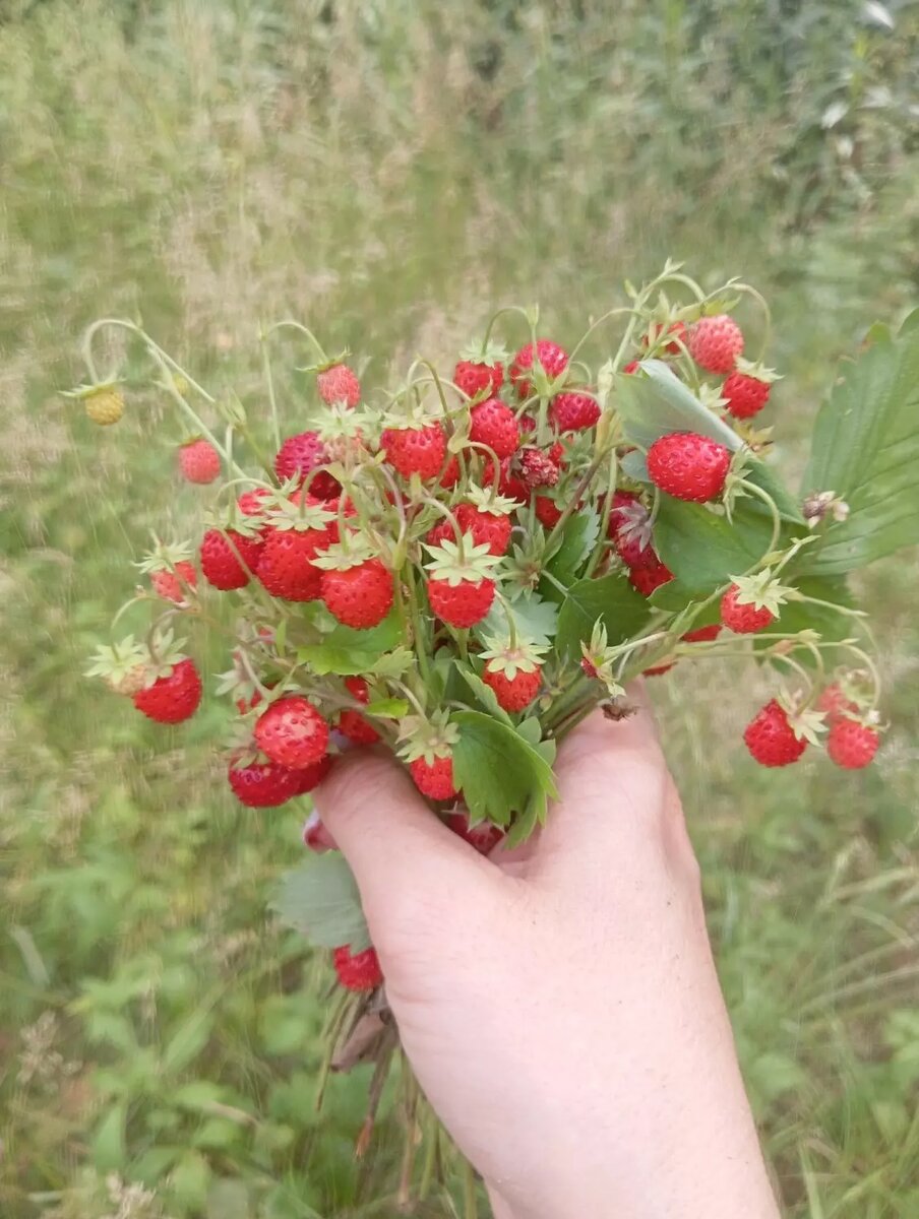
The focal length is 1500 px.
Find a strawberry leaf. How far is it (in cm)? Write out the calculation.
Pixel: (710, 542)
Edges: (655, 540), (768, 543)
Apparent size = √((768 − 655)² + (543 − 540)²) = 113 px
Real size ≈ 2.1 cm
Distance = focal length × real size ÷ apparent size = 1500 × 2.1 ÷ 113 = 27.9 cm
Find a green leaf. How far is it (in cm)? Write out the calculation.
Pixel: (665, 408)
Edges: (616, 386), (741, 441)
Apparent size = √((741 − 616)² + (441 − 386)²) = 137 px
Real size ≈ 2.4 cm
Distance = focal length × real size ÷ apparent size = 1500 × 2.4 ÷ 137 = 26.3 cm
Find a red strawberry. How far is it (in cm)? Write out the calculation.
Pixel: (688, 465)
Edges: (649, 455), (726, 475)
Apparent size = √((726 − 649)² + (475 − 455)²) = 80 px
Real size ≈ 1.4 cm
Distance = focal length × real size ÷ apparent size = 1500 × 1.4 ÷ 80 = 26.2 cm
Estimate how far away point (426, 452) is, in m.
0.25
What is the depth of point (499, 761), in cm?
27.7
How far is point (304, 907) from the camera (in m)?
0.34
